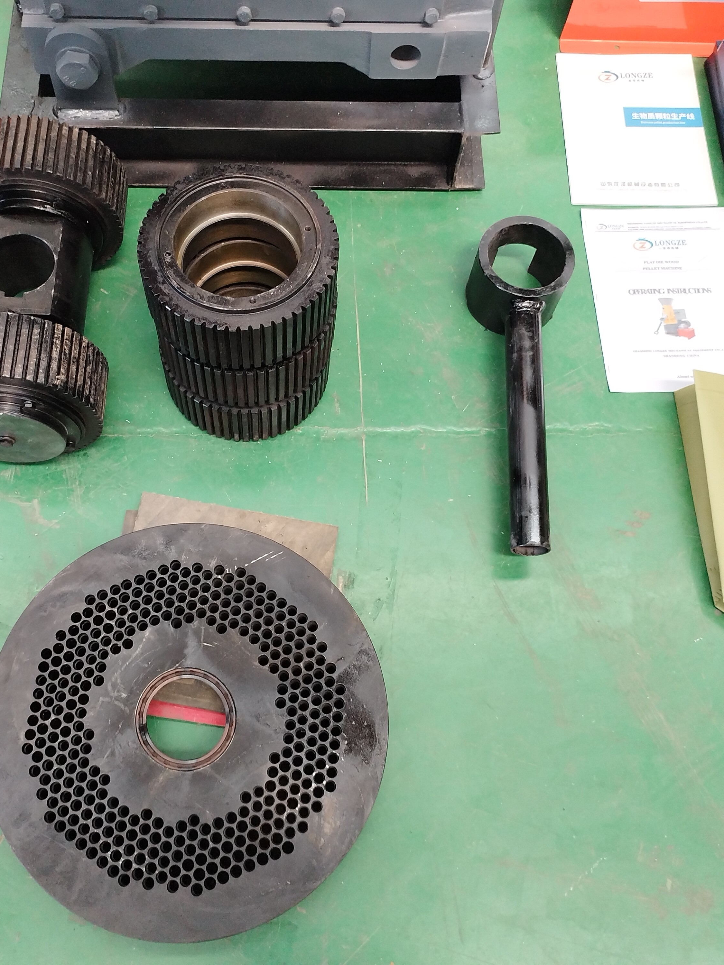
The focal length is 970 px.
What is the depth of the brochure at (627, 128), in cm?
146.2
